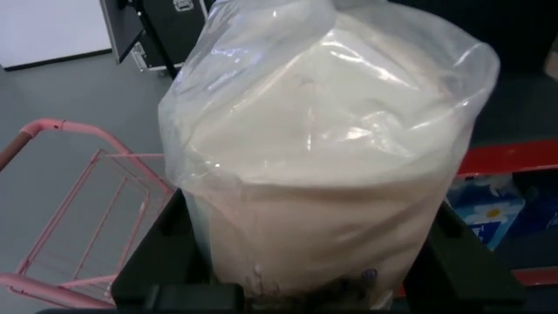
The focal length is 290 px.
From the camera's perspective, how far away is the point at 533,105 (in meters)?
0.405

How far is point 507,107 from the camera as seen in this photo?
411 millimetres

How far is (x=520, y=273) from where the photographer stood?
64.0 cm

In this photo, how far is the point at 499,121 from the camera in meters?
0.395

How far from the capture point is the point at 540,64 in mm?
462

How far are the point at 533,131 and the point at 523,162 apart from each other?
4.7 centimetres

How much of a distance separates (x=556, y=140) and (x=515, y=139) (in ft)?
0.151

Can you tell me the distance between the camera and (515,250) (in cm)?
67.2

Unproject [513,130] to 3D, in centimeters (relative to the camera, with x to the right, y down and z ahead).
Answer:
(31.8, -4.2, 38.0)

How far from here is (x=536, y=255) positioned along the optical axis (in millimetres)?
660

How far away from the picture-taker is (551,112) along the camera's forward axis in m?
0.392

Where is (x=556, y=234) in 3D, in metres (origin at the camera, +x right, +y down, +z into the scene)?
(0.675, 0.174, 0.685)

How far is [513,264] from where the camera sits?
2.136 feet

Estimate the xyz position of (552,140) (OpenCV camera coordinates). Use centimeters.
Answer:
(35.2, -2.7, 36.2)
